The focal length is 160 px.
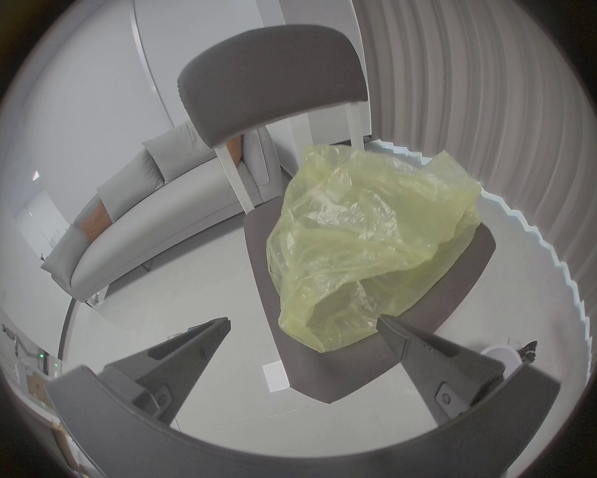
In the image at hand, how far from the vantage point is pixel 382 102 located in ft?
4.22

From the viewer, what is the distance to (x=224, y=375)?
47.4cm

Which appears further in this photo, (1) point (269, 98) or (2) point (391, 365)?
(1) point (269, 98)

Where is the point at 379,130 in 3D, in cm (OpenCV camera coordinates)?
(95.3, -130.2, 157.0)

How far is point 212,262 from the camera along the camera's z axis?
2.995ft

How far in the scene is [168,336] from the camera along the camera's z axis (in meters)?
0.62

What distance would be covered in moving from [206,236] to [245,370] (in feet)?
3.14

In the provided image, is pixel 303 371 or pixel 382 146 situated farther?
pixel 382 146

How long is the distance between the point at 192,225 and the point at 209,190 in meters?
0.27

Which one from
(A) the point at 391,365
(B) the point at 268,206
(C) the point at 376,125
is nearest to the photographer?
(A) the point at 391,365

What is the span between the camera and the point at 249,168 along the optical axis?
32.80 inches

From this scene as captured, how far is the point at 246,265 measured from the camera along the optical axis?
837 mm

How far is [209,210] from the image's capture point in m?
0.89

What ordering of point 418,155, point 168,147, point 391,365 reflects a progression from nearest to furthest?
point 391,365 < point 168,147 < point 418,155

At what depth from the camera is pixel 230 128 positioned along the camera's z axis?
251mm

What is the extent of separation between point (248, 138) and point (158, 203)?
28.04 inches

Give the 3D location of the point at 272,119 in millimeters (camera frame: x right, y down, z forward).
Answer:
(-53, -236, 270)

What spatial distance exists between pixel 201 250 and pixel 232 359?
774 mm

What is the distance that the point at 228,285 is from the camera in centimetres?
77.0

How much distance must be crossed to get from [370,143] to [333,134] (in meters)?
0.55

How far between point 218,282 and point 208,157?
918 mm

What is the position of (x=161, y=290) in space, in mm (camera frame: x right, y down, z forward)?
(-922, 341, 838)

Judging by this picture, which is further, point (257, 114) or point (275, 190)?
point (275, 190)
